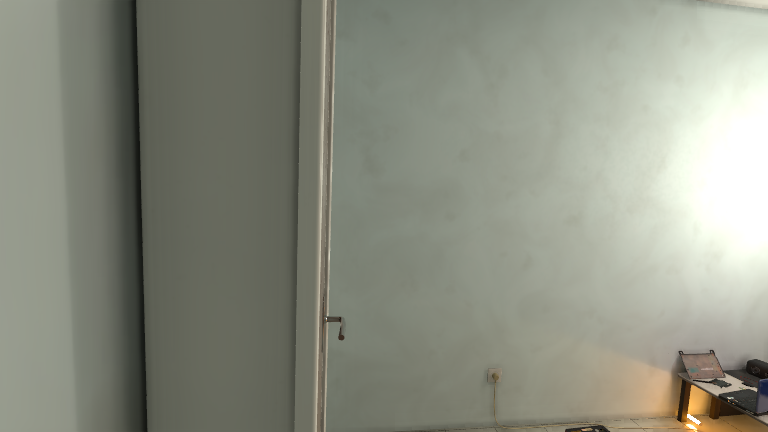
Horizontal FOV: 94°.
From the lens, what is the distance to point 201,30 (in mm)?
237

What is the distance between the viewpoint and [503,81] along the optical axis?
1.938 meters

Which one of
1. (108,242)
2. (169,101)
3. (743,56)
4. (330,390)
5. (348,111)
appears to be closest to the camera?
(108,242)

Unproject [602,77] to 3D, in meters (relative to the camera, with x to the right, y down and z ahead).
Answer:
(1.215, -0.770, 2.011)

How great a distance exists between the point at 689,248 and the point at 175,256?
2799 millimetres

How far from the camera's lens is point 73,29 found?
180 millimetres

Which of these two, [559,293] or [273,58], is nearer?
[273,58]

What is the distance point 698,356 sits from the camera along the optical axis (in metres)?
2.262

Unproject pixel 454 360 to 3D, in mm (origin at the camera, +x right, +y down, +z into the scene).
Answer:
(403, 826, 2067)

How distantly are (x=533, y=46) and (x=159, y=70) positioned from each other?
2.114 meters

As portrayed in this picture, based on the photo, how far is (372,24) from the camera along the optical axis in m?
1.818

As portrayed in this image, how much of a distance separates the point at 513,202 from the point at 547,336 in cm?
82.9

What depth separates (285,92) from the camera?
0.813 ft

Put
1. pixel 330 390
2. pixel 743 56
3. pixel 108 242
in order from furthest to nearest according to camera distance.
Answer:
pixel 743 56
pixel 330 390
pixel 108 242

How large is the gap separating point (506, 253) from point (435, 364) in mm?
747

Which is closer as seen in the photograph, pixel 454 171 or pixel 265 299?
pixel 265 299

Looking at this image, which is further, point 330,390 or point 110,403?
point 330,390

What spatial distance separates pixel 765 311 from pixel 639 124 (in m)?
1.527

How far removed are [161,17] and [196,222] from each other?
0.134 m

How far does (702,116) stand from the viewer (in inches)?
83.43

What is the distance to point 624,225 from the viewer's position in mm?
2124

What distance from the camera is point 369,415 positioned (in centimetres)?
203.2

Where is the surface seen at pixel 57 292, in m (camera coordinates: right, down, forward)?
(-0.157, 0.037, 0.174)
